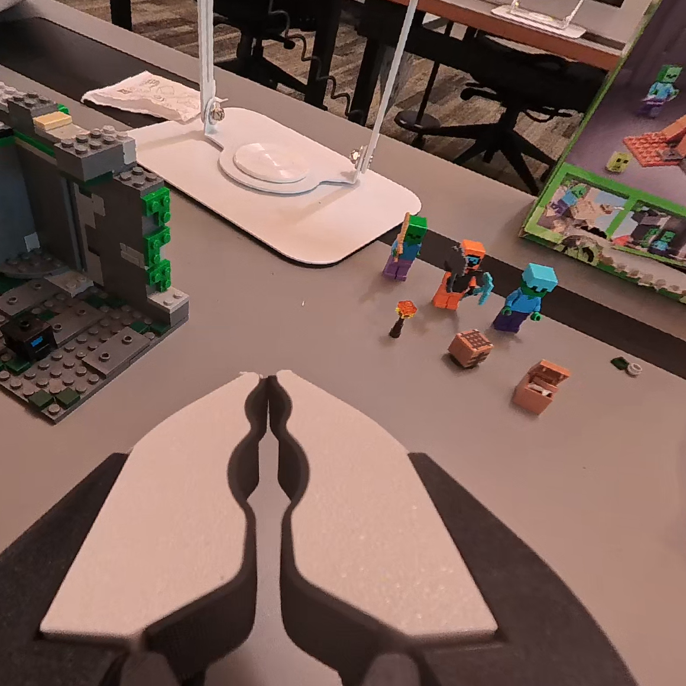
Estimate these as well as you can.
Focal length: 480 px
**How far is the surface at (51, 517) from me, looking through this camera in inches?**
about 3 in

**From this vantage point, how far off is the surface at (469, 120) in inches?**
about 120 in

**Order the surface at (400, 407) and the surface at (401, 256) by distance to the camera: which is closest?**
the surface at (400, 407)

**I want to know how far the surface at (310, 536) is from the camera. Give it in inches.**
about 3 in

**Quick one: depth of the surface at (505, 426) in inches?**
about 11 in

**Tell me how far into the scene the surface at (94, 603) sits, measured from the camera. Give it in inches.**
about 2 in

